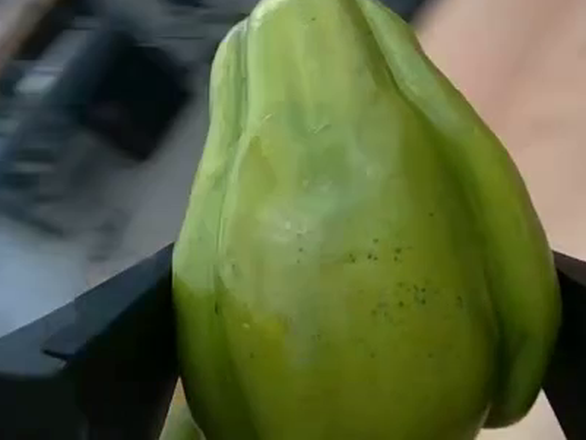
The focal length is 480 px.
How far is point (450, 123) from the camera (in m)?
0.077
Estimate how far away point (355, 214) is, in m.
0.068
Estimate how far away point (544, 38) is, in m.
0.426
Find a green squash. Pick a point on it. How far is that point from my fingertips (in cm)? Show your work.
Where the fingertips would meet: pixel (344, 264), depth: about 11.0 cm
Green squash: pixel (363, 230), depth: about 6.8 cm
Ahead = object depth - fingertip depth = 6.8 - 11.0 = -4.2 cm
Right of the fingertips: about -0.1 cm
Down from the fingertips: about -1.2 cm
Straight-line distance = sqrt(ahead^2 + right^2 + down^2) = sqrt((-4.2)^2 + (-0.1)^2 + (-1.2)^2) = 4.4 cm
